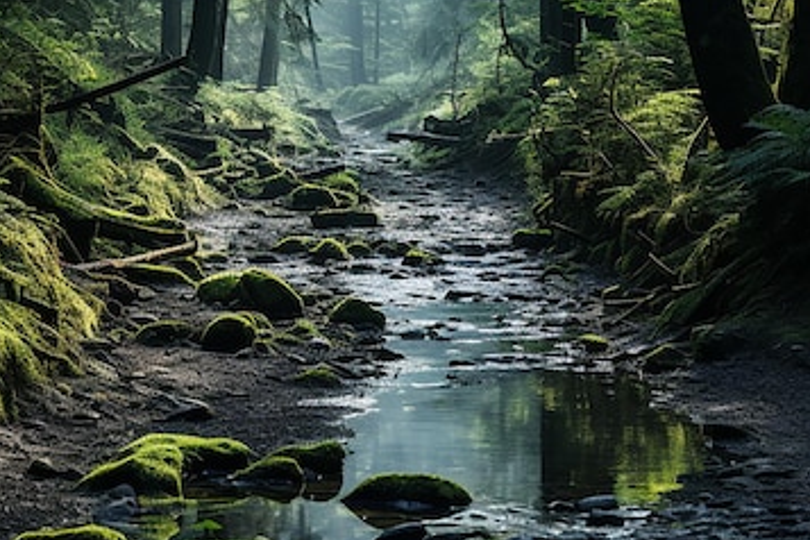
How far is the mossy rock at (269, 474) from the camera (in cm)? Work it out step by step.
Opposite edges: (236, 473), (304, 486)
True size ≈ 35.9 cm
Size in the image = √((304 − 236)² + (486 − 473)²) = 69 px
Focal length ≈ 1430 px
Distance = focal length × true size / size in the image = 1430 × 35.9 / 69 = 744.0 cm
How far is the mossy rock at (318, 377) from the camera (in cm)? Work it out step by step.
Opposite edges: (295, 376), (341, 381)
True size ≈ 32.7 cm
Size in the image = √((341 − 295)² + (381 − 376)²) = 46 px
Distance = focal length × true size / size in the image = 1430 × 32.7 / 46 = 1016.5 cm
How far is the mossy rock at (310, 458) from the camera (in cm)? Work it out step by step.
Opposite edges: (274, 456), (344, 448)
True size ≈ 37.3 cm
Size in the image = √((344 − 274)² + (456 − 448)²) = 70 px
Distance = focal length × true size / size in the image = 1430 × 37.3 / 70 = 762.0 cm
